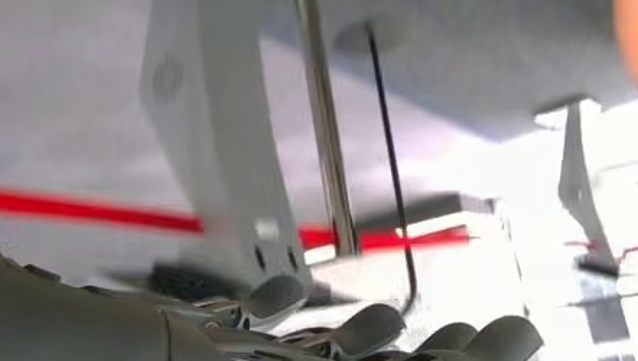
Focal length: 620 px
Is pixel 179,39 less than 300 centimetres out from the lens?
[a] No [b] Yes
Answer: [b]
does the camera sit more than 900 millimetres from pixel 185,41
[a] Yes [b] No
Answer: [a]
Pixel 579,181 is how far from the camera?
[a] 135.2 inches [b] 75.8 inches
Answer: [a]
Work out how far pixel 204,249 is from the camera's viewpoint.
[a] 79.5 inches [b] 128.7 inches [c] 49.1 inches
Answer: [c]
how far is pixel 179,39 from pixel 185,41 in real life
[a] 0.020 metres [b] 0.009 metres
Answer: [a]
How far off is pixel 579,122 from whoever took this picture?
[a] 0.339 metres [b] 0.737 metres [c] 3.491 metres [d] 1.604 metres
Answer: [c]
